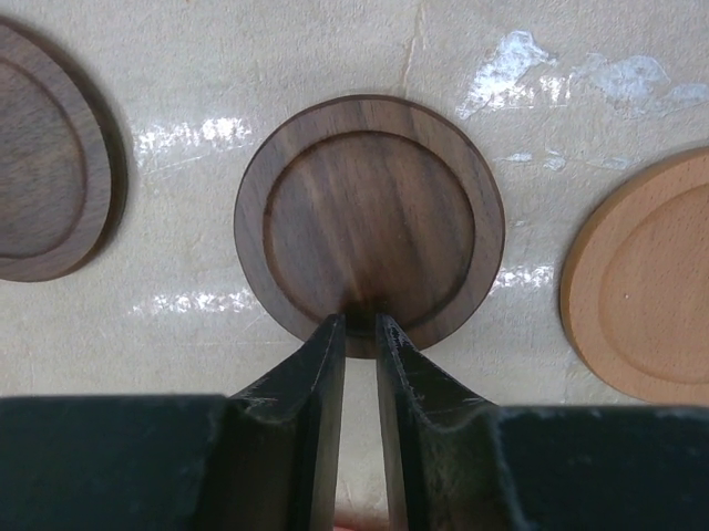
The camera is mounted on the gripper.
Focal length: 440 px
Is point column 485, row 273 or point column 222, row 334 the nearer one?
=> point column 485, row 273
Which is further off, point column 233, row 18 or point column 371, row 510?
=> point column 371, row 510
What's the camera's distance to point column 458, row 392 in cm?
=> 8.2
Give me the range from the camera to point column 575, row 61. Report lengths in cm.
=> 12.8
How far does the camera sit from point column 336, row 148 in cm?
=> 13.7
